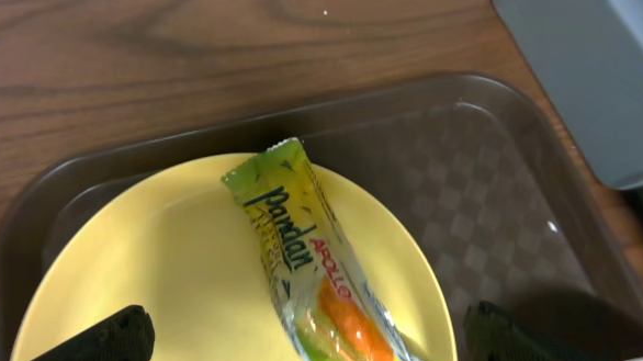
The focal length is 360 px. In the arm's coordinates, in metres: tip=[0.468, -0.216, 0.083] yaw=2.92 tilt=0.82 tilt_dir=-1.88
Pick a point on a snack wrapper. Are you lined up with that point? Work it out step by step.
Snack wrapper: pixel (334, 316)
Where the gripper would land if lowered straight down: (288, 326)
Error right in the image ≈ 0.020 m
Error up in the image ≈ 0.005 m
Image right, in the arm's axes = (cos(yaw), sin(yaw)) = (cos(2.92), sin(2.92)) = (-0.976, 0.220)
Image up, in the arm's axes = (-sin(yaw), cos(yaw)) = (-0.220, -0.976)
Move = error right × image right + error up × image up = 0.020 × (-0.976, 0.220) + 0.005 × (-0.220, -0.976) = (-0.021, 0.000) m
Target = tip + move = (0.468, -0.216) + (-0.021, 0.000) = (0.447, -0.216) m
Length of the move = √((-0.021)² + 0.000²) = 0.021 m
Lined up (within 0.02 m)? 0.021 ≥ 0.02, so no
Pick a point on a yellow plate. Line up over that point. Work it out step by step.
Yellow plate: pixel (161, 255)
Where the gripper would land if lowered straight down: (288, 326)
Error right in the image ≈ -0.063 m
Error up in the image ≈ 0.033 m
Image right, in the arm's axes = (cos(yaw), sin(yaw)) = (cos(2.92), sin(2.92)) = (-0.976, 0.220)
Image up, in the arm's axes = (-sin(yaw), cos(yaw)) = (-0.220, -0.976)
Move = error right × image right + error up × image up = -0.063 × (-0.976, 0.220) + 0.033 × (-0.220, -0.976) = (0.054, -0.046) m
Target = tip + move = (0.468, -0.216) + (0.054, -0.046) = (0.522, -0.262) m
Length of the move = √(0.054² + (-0.046)²) = 0.071 m
Lined up before moving (within 0.02 m)? 0.071 ≥ 0.02, so no
